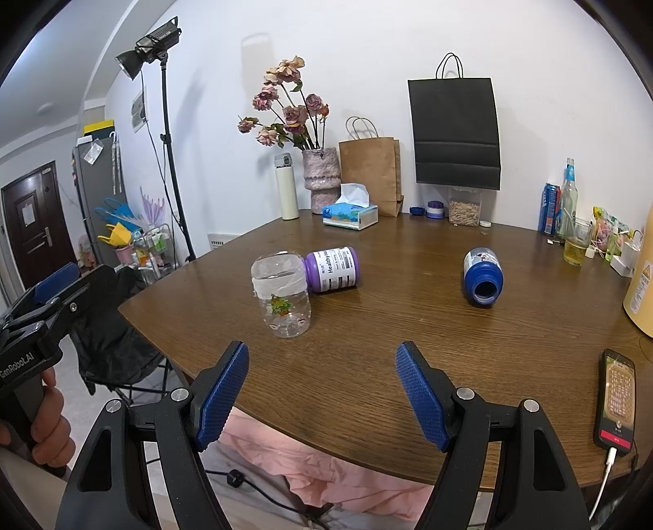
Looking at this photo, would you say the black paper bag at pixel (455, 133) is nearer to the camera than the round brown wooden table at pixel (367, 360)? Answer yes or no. No.
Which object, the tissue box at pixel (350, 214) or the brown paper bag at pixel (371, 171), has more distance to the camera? The brown paper bag.
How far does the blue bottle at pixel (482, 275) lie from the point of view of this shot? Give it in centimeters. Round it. 29 cm.
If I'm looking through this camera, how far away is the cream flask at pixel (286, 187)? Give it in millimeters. 807 mm.
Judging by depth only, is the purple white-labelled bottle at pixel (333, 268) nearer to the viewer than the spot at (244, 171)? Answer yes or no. Yes.
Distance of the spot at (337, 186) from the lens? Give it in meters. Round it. 0.83 m.
